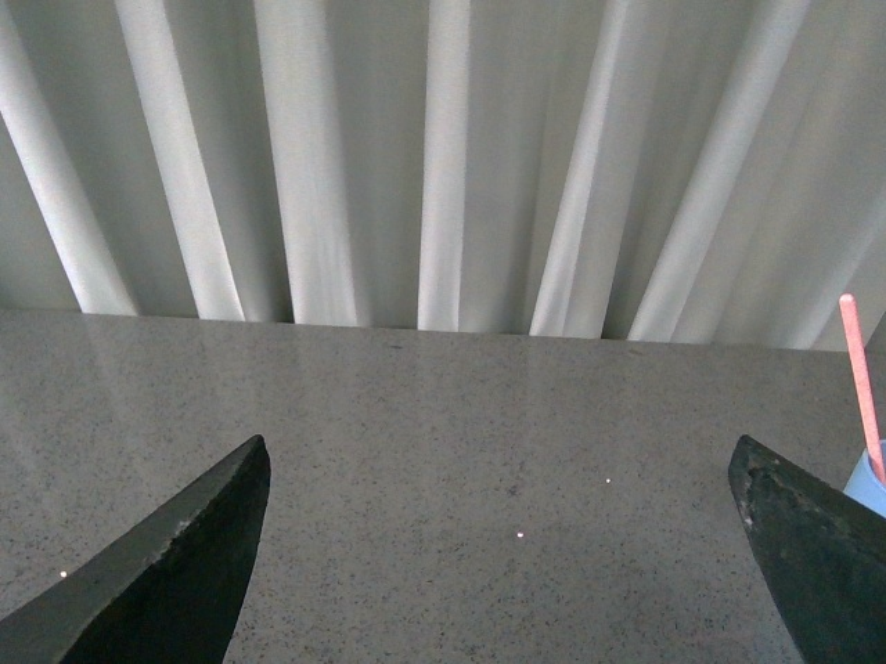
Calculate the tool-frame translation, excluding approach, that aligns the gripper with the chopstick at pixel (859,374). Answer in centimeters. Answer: Right: 22.1 cm; down: 9.8 cm.
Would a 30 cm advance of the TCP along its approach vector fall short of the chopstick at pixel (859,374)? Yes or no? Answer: No.
